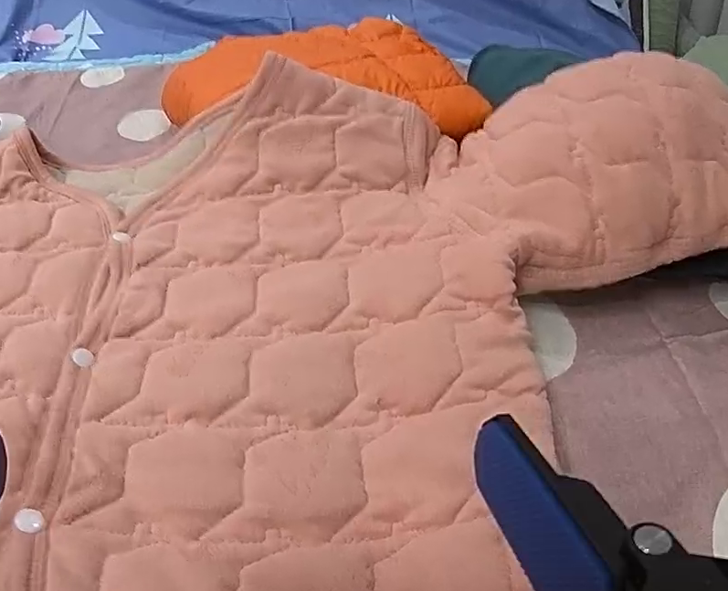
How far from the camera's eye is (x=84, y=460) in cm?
20.4

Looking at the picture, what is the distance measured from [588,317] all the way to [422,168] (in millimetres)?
144

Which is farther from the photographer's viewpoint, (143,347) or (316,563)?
(143,347)

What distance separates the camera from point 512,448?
0.106m

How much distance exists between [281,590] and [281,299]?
152 millimetres

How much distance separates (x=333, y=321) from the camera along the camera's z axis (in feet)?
0.905

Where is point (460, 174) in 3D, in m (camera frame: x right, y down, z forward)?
(0.063, -0.075, 0.350)

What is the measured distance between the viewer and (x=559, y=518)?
85 mm

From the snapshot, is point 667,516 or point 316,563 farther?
point 667,516

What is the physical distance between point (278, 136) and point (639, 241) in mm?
235

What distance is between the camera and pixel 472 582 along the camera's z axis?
0.604 feet

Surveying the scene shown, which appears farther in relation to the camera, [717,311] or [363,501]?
[717,311]

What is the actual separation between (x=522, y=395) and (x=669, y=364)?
12.6 cm

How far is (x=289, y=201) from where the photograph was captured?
1.128 ft

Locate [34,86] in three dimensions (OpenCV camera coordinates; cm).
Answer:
(-47.9, -31.4, 68.7)

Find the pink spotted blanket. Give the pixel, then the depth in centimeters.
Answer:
(709,400), 27.5 centimeters

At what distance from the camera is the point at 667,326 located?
32.2cm

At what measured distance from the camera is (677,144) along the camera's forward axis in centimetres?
29.7

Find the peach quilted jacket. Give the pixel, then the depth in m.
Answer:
(252,400), 0.238 m
